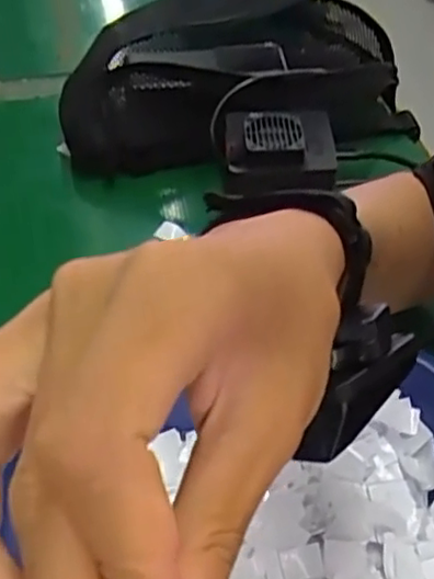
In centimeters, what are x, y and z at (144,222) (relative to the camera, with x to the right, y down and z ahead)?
(-6.3, -5.8, 61.6)

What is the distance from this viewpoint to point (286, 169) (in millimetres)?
497

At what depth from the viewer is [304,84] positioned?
1.748ft

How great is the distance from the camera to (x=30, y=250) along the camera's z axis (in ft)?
1.978

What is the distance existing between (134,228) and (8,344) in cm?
46.1

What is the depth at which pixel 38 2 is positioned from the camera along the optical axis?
0.748 m

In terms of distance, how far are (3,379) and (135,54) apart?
0.463 metres

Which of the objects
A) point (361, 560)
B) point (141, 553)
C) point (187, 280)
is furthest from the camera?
point (361, 560)

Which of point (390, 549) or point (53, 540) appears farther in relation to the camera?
point (390, 549)

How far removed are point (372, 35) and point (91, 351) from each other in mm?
591

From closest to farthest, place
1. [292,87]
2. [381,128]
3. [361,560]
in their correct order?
[361,560], [292,87], [381,128]

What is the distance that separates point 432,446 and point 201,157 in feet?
0.992

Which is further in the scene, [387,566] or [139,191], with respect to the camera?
[139,191]

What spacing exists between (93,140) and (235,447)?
0.424 metres

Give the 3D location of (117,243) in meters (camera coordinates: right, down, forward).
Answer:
(-0.087, -0.039, 0.622)

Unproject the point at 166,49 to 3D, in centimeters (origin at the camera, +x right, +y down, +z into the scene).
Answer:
(-4.1, -19.1, 57.5)

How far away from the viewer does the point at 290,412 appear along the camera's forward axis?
172 millimetres

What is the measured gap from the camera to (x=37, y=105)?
2.069 ft

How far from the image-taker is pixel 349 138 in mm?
586

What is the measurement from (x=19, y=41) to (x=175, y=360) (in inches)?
26.89

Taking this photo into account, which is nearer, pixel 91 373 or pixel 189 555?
pixel 91 373

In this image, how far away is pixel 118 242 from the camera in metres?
0.621

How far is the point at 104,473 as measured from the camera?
11.7 cm
